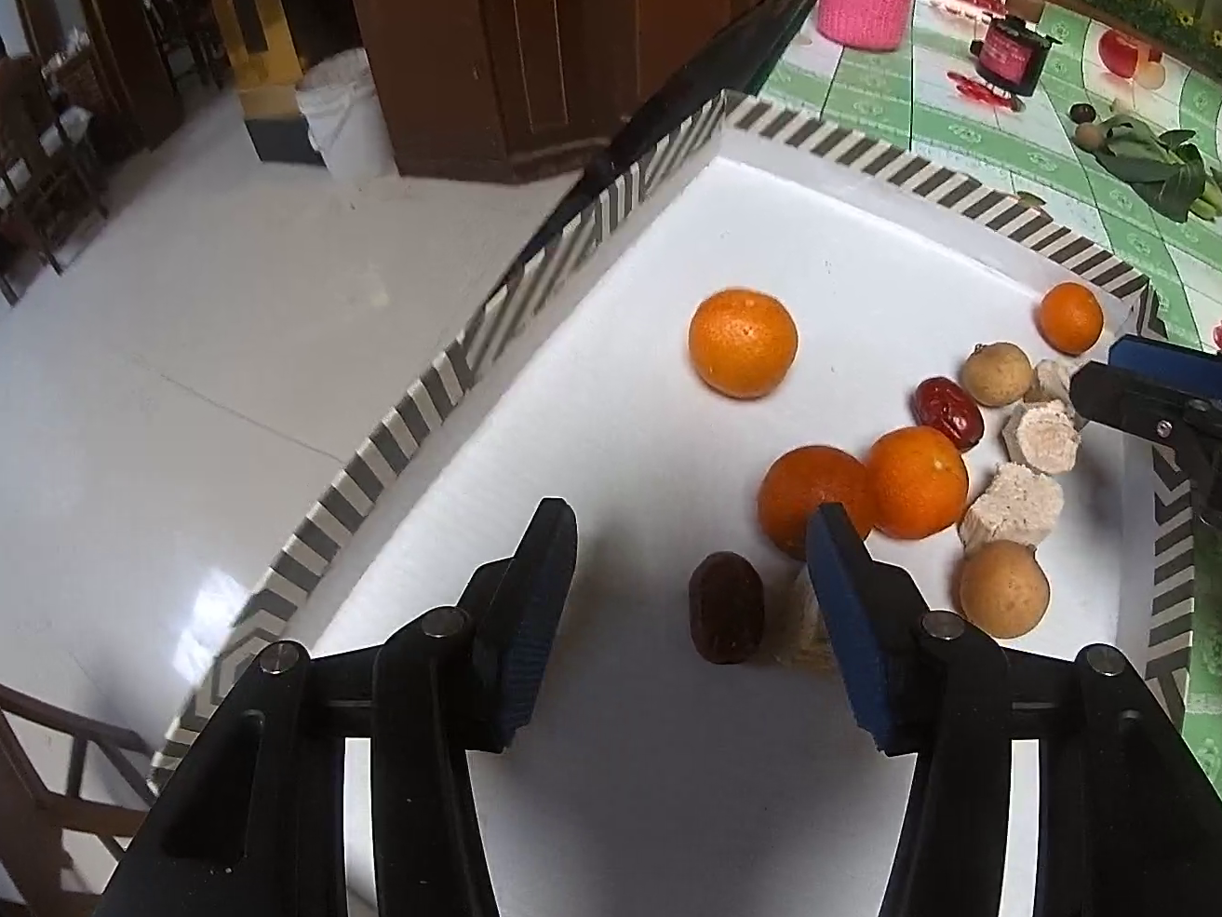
check: width of the orange at pixel column 745, row 340 < 20 mm? Yes or no?
no

distance camera the orange at pixel column 745, row 340
Give it in mm.
166 mm

Quick one: depth of the brown round fruit at pixel column 812, row 475? Give it in mm.
139 mm

